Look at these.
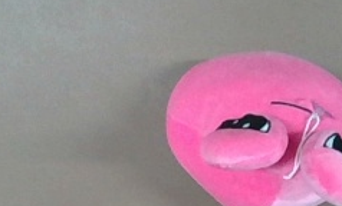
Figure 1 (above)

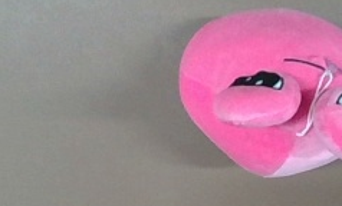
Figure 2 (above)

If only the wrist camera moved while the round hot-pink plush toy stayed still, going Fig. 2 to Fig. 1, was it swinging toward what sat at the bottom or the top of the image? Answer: The top.
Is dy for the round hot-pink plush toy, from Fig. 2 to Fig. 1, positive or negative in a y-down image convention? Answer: Positive.
